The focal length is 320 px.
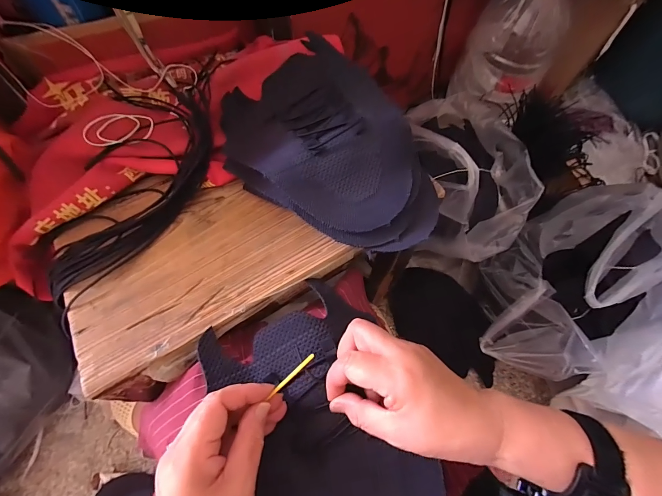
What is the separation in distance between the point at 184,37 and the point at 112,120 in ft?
0.492

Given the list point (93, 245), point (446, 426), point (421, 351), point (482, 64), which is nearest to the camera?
point (446, 426)

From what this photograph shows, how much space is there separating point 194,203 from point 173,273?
0.286 feet

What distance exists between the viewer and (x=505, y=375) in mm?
738

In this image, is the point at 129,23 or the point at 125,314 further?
the point at 129,23

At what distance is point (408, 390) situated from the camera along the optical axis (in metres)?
0.236

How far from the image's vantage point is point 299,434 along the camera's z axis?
0.291 meters

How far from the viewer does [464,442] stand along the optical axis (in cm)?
22.8

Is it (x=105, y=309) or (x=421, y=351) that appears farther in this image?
(x=105, y=309)

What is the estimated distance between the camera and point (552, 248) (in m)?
0.564

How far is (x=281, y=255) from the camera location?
0.356m

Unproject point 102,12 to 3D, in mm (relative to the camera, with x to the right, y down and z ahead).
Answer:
(-274, -283, 385)

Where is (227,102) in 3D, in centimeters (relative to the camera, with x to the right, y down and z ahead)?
(-12.8, -18.1, 39.8)

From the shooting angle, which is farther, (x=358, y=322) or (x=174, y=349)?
(x=174, y=349)

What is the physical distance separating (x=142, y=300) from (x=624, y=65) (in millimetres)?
1363

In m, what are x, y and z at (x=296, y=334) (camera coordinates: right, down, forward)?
(-0.033, 0.083, 0.307)

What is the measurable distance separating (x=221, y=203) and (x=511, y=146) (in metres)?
0.570

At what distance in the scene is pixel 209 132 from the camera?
0.396 m

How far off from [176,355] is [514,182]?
0.686 m

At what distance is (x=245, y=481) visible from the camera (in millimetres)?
228

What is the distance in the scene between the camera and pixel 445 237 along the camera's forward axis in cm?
59.4

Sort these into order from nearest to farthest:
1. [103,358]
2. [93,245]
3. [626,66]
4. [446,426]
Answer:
[446,426], [103,358], [93,245], [626,66]

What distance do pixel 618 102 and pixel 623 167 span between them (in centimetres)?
19.9
